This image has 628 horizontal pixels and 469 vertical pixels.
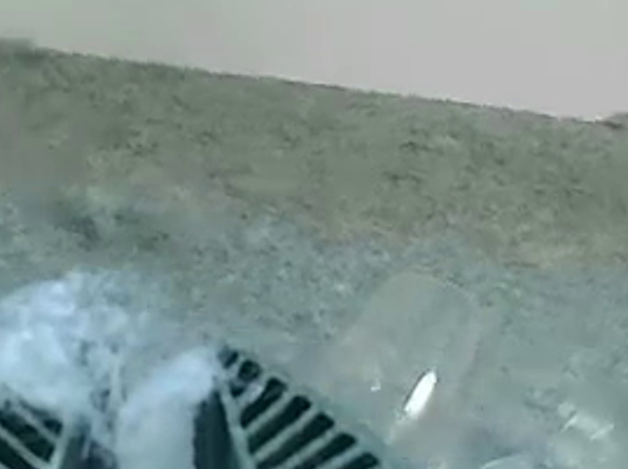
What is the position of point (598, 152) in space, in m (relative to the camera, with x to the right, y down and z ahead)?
(0.120, -0.035, 0.468)

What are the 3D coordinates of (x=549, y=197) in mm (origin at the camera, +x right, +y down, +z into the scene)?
(92, -15, 431)

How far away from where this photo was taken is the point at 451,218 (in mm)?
404

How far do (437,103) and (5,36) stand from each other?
0.628ft

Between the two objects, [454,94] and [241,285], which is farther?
[454,94]

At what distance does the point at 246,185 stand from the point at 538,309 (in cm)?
11.1

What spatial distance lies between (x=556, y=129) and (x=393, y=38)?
0.083 m

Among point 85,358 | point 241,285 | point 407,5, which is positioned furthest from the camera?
point 407,5

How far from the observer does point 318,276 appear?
356 mm

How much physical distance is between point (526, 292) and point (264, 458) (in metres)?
0.274

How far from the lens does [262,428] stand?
0.118 m

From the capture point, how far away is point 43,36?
43.8cm

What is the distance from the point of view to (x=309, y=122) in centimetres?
43.9

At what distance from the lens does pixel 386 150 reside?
43.3cm

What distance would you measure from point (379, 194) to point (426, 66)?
0.089 m

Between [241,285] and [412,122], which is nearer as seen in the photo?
[241,285]

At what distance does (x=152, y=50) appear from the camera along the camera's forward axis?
44.8 cm

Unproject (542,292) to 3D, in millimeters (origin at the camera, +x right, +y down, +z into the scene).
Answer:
(78, 20, 377)

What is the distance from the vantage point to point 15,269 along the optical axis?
0.325 meters

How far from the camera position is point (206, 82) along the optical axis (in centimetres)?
44.8

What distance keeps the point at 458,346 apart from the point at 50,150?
0.161 m

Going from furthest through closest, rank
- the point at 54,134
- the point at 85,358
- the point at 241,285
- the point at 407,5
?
the point at 407,5
the point at 54,134
the point at 241,285
the point at 85,358

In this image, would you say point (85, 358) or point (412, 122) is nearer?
point (85, 358)
